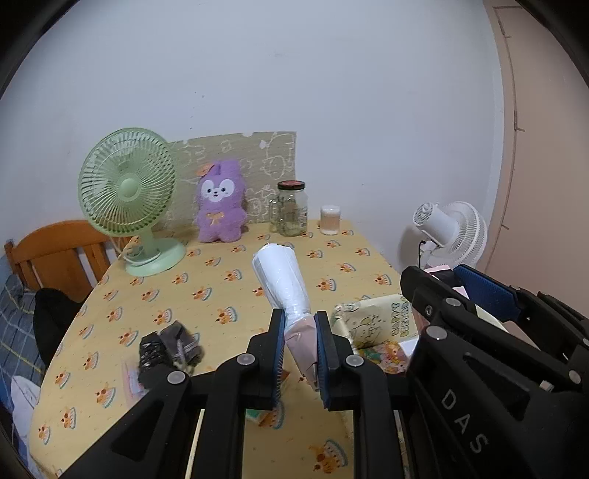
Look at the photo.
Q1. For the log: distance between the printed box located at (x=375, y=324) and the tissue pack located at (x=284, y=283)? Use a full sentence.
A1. Between the printed box located at (x=375, y=324) and the tissue pack located at (x=284, y=283), the distance is 16.7 cm.

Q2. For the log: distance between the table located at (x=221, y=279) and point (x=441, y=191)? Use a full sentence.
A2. Between the table located at (x=221, y=279) and point (x=441, y=191), the distance is 88.7 cm.

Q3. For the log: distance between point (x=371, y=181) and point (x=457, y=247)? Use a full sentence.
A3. Between point (x=371, y=181) and point (x=457, y=247), the distance is 36.8 cm.

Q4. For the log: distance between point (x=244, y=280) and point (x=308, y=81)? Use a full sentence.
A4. Between point (x=244, y=280) and point (x=308, y=81), the distance is 58.0 cm.

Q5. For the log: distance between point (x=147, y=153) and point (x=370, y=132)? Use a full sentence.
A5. Between point (x=147, y=153) and point (x=370, y=132), the distance is 63.2 cm.

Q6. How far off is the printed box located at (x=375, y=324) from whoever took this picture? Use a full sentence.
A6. Along the camera's viewing axis, the printed box located at (x=375, y=324) is 24.6 cm out.

